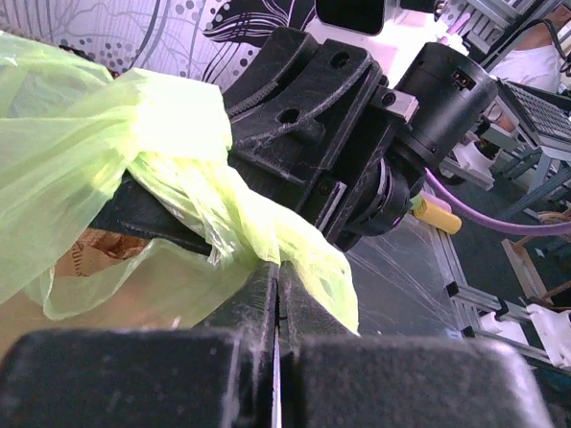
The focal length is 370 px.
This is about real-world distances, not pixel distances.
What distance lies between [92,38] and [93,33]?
0.013 meters

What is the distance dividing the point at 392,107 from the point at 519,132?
1.944 feet

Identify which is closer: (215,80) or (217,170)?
(217,170)

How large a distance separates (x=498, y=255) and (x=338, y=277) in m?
3.034

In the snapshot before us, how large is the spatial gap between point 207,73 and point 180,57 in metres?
0.058

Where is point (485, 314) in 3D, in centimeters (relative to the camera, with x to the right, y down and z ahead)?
(47.6, 23.9, 87.9)

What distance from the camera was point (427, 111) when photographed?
0.221 m

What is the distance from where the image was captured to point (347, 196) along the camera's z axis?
0.182 metres

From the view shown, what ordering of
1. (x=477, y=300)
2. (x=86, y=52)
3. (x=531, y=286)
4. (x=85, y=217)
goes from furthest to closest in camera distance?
(x=531, y=286), (x=477, y=300), (x=86, y=52), (x=85, y=217)

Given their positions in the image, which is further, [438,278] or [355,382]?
[438,278]

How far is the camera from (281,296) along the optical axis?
0.101m

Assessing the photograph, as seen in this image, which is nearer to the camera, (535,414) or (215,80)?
(535,414)

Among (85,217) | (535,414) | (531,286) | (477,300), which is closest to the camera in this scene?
(535,414)

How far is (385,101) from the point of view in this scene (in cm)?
17.9

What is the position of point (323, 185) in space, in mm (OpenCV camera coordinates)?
(18, -13, 172)

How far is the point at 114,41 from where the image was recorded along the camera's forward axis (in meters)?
0.705

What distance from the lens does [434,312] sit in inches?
30.47

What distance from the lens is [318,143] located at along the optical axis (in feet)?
0.560

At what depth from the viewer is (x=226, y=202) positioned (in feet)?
0.439

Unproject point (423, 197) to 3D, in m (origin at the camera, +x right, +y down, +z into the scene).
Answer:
(0.373, -0.045, 1.010)

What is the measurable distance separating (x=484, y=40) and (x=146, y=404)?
82.1 centimetres

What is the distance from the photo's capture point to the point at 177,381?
0.031 metres
